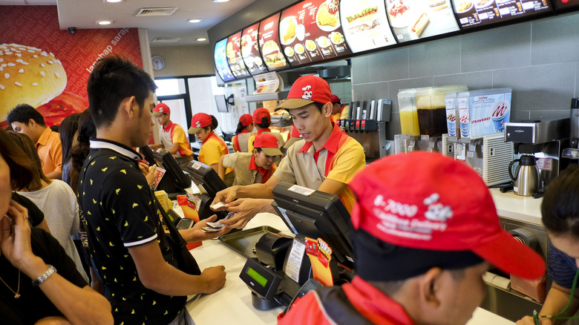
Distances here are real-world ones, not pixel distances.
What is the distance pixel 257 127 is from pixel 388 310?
4.71m

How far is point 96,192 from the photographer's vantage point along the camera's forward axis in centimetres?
136

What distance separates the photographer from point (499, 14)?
2742 millimetres

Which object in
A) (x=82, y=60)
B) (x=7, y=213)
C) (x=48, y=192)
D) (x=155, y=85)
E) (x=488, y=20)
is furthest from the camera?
(x=82, y=60)

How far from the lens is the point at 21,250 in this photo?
3.54 feet

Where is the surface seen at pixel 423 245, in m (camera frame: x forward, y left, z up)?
(0.57, -0.19, -0.12)

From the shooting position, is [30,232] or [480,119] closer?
[30,232]

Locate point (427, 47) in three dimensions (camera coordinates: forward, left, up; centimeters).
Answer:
(382, -130, 108)

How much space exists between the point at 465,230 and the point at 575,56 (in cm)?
287

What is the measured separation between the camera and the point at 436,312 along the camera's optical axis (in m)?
0.61

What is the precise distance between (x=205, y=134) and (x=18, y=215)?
13.4ft

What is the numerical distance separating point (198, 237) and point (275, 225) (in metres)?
0.66

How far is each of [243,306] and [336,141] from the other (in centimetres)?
100

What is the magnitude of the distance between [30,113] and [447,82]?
4.09 m

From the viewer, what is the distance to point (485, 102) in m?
3.00

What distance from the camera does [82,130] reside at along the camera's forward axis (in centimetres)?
203

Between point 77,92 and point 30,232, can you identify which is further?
point 77,92

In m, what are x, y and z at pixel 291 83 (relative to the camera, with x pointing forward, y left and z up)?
(6.31, -0.03, 1.22)

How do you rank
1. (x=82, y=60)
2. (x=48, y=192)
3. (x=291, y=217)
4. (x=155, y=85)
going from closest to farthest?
(x=291, y=217) < (x=155, y=85) < (x=48, y=192) < (x=82, y=60)

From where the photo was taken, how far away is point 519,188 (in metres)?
2.80

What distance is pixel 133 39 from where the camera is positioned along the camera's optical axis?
7465mm

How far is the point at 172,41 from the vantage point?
9.23 m

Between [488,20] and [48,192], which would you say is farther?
[488,20]
